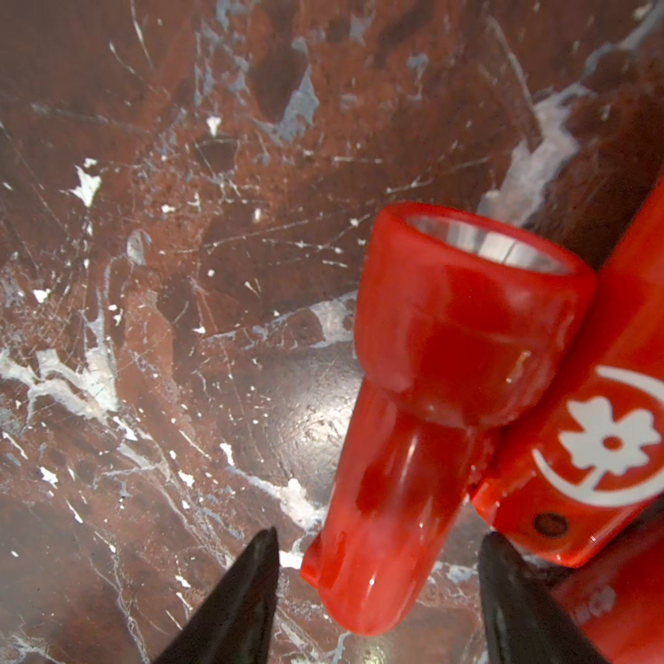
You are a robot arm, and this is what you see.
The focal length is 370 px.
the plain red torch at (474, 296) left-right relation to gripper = right
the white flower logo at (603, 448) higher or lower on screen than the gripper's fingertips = higher
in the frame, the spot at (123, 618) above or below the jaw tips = below
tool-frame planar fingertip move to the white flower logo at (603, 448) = right: 5 cm; up: 3 cm
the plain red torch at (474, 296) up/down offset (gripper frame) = up: 6 cm
